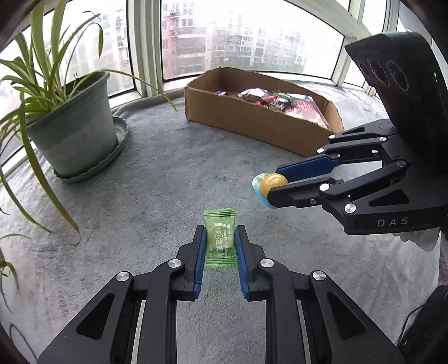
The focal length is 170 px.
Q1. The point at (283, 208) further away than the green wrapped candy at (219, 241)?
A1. yes

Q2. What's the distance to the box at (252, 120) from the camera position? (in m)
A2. 0.233m

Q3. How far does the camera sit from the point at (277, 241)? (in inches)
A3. 6.5in

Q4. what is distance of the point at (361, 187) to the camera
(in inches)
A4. 2.9in

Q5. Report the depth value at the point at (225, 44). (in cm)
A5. 34.1cm

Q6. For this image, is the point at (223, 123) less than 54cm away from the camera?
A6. yes

